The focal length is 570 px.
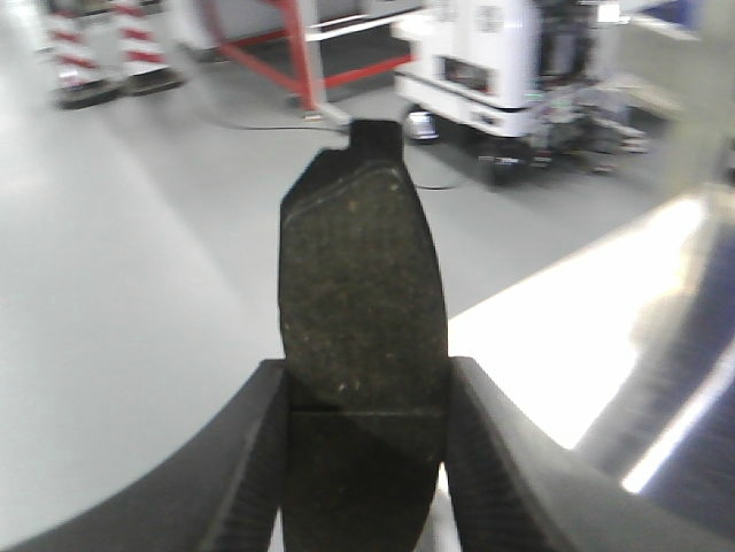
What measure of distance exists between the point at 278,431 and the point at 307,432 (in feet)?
0.04

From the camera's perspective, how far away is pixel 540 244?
1967mm

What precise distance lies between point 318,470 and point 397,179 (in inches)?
2.41

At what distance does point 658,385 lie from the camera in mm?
403

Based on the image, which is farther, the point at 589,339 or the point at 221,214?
the point at 221,214

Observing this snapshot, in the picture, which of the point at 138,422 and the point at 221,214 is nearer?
the point at 138,422

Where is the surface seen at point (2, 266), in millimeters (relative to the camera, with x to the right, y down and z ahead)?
(-1326, 31, 2076)

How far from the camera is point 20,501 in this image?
127.9cm

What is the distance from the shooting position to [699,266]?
0.51 meters

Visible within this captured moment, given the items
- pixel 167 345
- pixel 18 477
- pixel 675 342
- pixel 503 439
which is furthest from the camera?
pixel 167 345

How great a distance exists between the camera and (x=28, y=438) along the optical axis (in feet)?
4.67

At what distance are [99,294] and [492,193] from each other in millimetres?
1491

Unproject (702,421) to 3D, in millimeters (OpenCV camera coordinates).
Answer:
(221, 108, 376)

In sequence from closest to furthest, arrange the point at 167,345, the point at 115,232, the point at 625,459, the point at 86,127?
the point at 625,459 < the point at 167,345 < the point at 115,232 < the point at 86,127

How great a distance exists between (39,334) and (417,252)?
194.1cm

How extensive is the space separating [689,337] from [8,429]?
5.207 ft

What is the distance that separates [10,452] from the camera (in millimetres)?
1392

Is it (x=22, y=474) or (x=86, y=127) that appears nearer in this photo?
(x=22, y=474)

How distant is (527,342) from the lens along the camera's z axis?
0.45 metres

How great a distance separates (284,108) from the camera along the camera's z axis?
10.446ft

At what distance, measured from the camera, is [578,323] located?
0.46 meters

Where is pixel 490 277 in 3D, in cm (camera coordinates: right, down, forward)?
(40.2, 6.5, 184.0)

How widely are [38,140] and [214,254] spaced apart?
5.510ft
